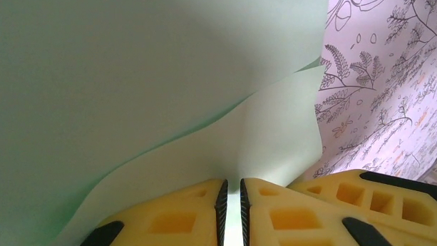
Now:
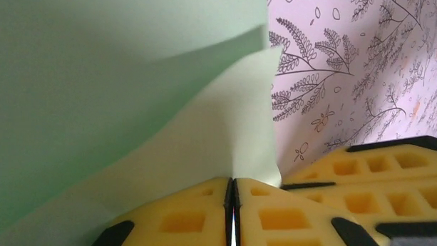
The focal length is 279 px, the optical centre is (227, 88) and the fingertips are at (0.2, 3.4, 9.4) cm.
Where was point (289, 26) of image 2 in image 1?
[334, 51]
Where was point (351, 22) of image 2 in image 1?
[384, 45]
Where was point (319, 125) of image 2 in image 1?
[338, 132]
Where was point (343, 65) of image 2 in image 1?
[369, 82]
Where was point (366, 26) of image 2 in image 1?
[396, 48]
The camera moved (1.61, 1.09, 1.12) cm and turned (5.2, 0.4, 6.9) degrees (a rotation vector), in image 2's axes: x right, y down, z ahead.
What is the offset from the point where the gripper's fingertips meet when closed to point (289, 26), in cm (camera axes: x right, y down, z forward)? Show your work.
Match in image 1: (334, 51)
Lens distortion: small
Corrected for the turn = (334, 51) rotated by (-5.2, -0.4, -6.9) degrees = (327, 64)
Disparity in x = 327 - 289 = 38 px
Pixels from centre = 327 - 227 = 100 px
Depth = (focal length · move right - pixels from centre · move ahead) / disparity = (279 · 1.61 - 100 · 1.12) / 38 = (449.19 - 112) / 38 = 337.19 / 38 = 8.9 cm
Right of the camera = (x - centre x) · depth / focal length = (289 - 227) · 8.9 / 279 = 2.0 cm
Down from the camera = (y - centre y) · depth / focal length = (26 - 88) · 8.9 / 279 = -2.0 cm
From the fingertips = (right, down, depth) - fingertips = (2.0, -2.0, 8.9) - (0.2, 3.4, 9.4) = (1.8, -5.4, -0.5) cm
Between the fingers? no
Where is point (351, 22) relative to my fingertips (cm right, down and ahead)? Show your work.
Match in image 1: (384, 45)
Lens distortion: small
Corrected for the turn = (384, 45) rotated by (-5.2, -0.4, -6.9) degrees = (375, 53)
Disparity in y = 53 - 22 = 31 px
Pixels from centre = 53 - 88 = -35 px
Depth = (focal length · move down - pixels from centre · move ahead) / disparity = (279 · 1.09 - (-35) · 1.12) / 31 = (304.11 - (-39.2)) / 31 = 343.31 / 31 = 11.1 cm
Right of the camera = (x - centre x) · depth / focal length = (351 - 227) · 11.1 / 279 = 4.9 cm
Down from the camera = (y - centre y) · depth / focal length = (22 - 88) · 11.1 / 279 = -2.6 cm
From the fingertips = (right, down, depth) - fingertips = (4.9, -2.6, 11.1) - (0.2, 3.4, 9.4) = (4.7, -6.0, 1.7) cm
Between the fingers? no
